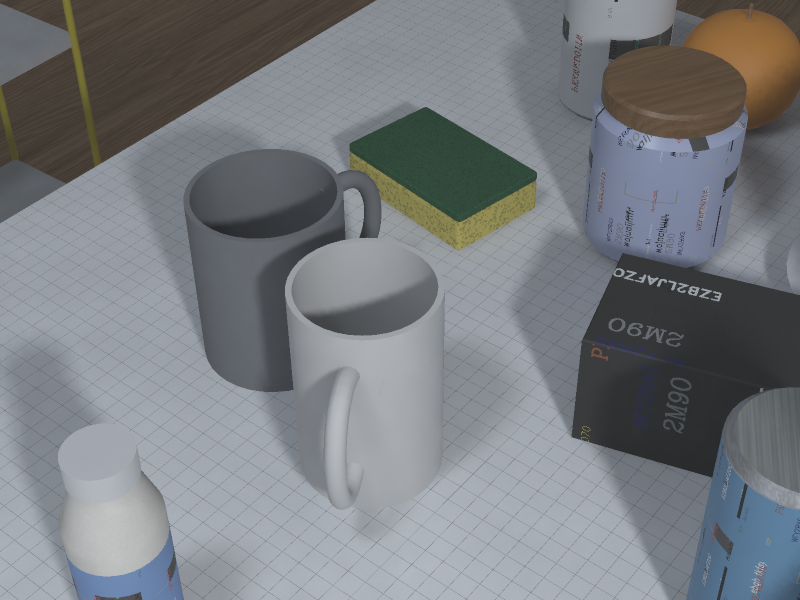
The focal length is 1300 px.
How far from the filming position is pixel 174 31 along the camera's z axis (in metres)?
2.846

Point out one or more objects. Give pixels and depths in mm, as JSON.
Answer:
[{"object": "jar", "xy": [664, 155], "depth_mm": 713}, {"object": "bottle", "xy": [114, 520], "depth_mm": 503}]

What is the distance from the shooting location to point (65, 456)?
0.498 metres

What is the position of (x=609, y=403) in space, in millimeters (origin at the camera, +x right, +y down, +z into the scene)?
(104, 51, 644)

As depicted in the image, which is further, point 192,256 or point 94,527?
point 192,256

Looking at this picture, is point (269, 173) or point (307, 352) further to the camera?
point (269, 173)

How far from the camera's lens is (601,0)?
2.739ft

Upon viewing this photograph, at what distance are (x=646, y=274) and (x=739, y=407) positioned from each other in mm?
156

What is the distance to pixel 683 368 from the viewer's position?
611 millimetres

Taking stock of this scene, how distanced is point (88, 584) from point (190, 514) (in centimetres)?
11.4

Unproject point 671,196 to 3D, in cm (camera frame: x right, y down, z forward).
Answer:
(15.3, -5.8, 72.9)

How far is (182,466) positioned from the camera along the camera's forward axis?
2.158ft

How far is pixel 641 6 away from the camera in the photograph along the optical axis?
2.734 ft

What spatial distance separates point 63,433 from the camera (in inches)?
26.63

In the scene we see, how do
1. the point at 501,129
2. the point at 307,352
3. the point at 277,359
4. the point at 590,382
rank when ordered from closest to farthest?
the point at 307,352 < the point at 590,382 < the point at 277,359 < the point at 501,129

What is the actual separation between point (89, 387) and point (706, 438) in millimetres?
326

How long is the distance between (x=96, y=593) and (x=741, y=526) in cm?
25.8

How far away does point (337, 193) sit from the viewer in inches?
26.08
